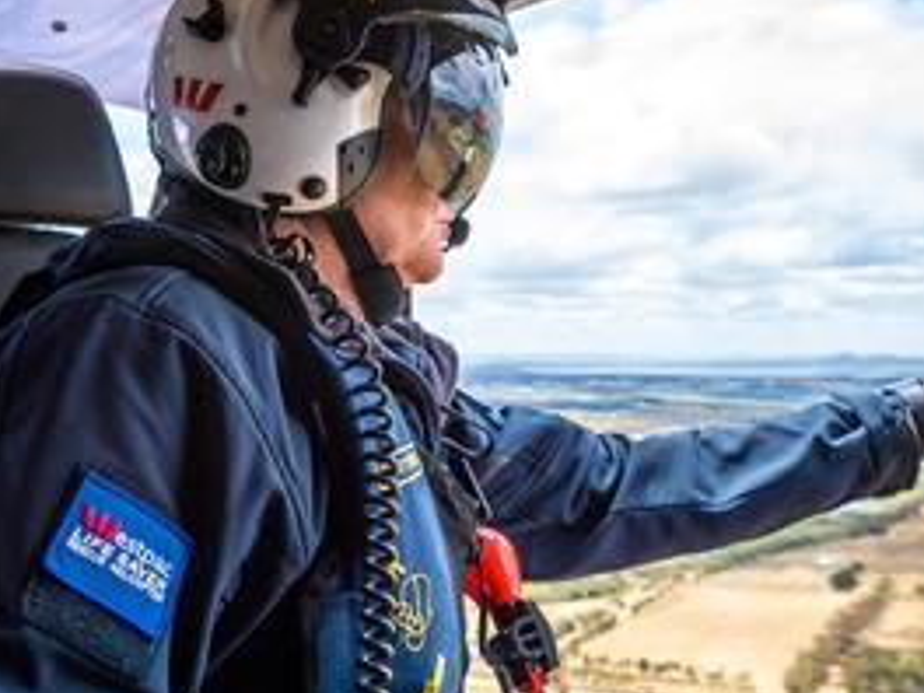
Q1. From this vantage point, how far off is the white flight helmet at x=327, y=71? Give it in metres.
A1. It's about 1.055m away.

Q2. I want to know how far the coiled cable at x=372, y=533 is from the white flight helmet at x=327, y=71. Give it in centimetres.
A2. About 36.4cm, straight-line.

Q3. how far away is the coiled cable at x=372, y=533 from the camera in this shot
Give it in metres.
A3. Its depth is about 0.893m.

